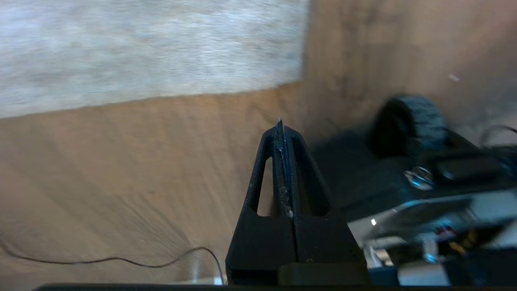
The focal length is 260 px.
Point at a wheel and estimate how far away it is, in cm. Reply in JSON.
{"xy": [410, 126], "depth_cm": 46.4}
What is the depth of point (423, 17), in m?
0.420
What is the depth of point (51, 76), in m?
0.408
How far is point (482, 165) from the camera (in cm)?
37.8
